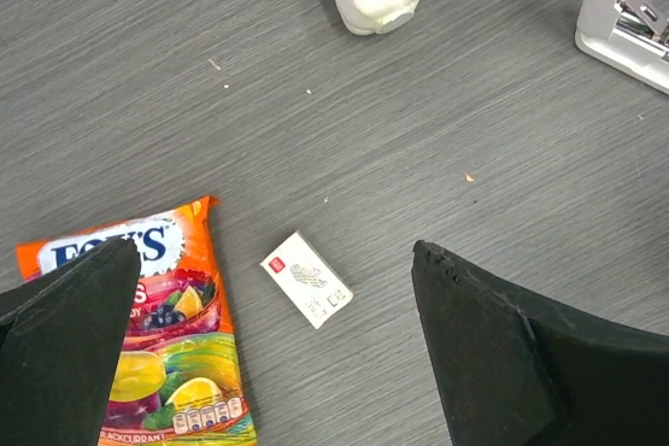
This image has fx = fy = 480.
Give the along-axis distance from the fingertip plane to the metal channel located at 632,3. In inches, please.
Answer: 6in
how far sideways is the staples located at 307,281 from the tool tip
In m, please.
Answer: right by 0.02m
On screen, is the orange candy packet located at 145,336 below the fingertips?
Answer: yep
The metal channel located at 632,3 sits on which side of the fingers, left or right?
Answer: right
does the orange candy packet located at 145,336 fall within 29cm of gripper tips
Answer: yep
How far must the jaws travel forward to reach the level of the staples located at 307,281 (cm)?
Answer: 6cm
